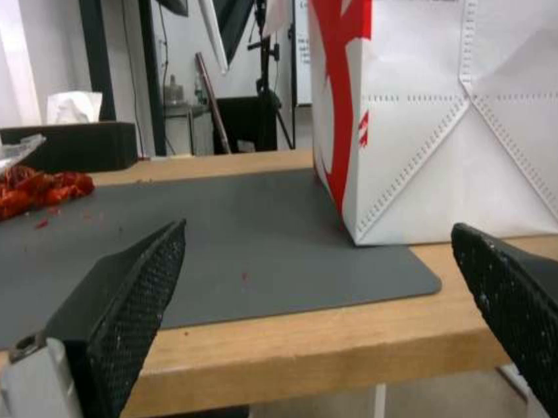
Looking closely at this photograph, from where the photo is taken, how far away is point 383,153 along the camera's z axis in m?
0.26

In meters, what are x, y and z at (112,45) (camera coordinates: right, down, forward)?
(-0.511, -0.378, 0.997)

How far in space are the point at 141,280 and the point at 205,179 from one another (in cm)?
50.1

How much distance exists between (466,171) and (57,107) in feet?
2.66

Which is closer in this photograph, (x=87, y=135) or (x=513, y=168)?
(x=513, y=168)

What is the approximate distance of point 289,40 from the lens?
8.308 feet

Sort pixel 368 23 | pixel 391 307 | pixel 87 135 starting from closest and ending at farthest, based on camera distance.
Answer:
pixel 391 307, pixel 368 23, pixel 87 135

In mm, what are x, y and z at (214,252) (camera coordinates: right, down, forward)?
(-59, 30, 292)

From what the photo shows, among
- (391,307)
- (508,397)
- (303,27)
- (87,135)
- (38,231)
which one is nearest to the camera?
(391,307)

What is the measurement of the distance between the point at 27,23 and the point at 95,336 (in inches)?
36.75

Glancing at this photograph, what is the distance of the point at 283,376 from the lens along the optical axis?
0.17 meters

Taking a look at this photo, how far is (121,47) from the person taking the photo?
1.07 m

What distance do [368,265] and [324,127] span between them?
0.480 feet

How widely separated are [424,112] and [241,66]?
2.62 m

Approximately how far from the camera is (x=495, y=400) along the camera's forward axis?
1135 millimetres

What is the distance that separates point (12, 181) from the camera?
1.499 feet

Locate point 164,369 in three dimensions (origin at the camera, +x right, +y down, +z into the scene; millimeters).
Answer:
(-59, 62, 166)

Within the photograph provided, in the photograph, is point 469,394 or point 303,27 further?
point 303,27

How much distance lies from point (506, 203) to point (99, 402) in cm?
30.0

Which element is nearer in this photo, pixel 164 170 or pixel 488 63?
pixel 488 63

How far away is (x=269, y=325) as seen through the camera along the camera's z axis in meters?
0.19

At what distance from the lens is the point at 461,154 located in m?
0.26

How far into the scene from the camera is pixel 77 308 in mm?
76
